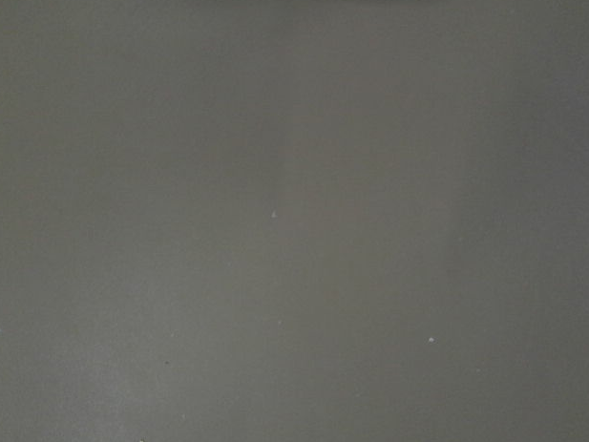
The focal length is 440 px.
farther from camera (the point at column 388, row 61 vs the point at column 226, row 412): the point at column 226, row 412
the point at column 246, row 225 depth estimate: 0.266 meters
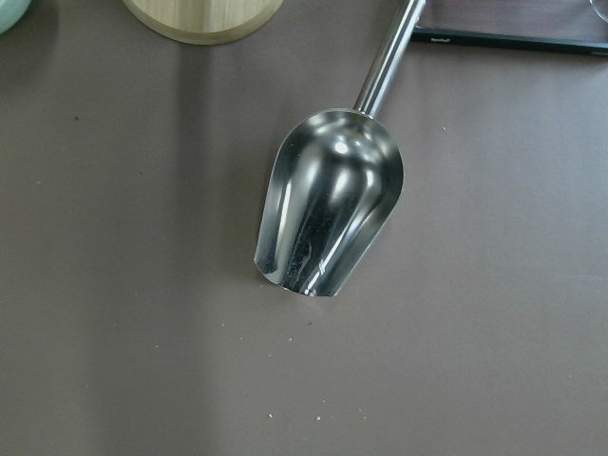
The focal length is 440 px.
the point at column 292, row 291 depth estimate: 0.358 meters
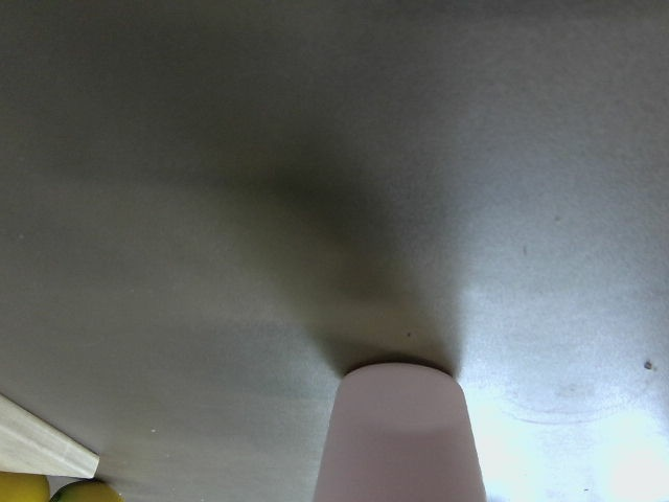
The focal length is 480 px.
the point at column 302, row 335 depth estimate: 0.195 meters
